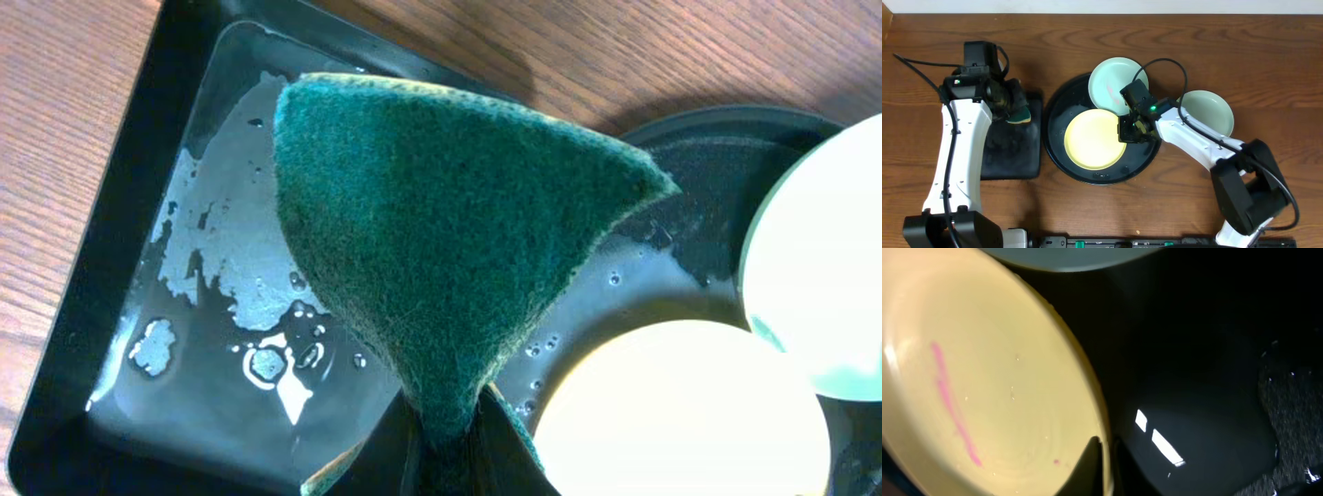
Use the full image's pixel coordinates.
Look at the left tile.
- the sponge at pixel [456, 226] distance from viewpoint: 0.072 metres
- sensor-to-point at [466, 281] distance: 0.072 metres
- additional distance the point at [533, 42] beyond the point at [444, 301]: 0.187 metres
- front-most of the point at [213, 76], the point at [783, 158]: The point at [213, 76]
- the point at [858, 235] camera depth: 0.286 metres
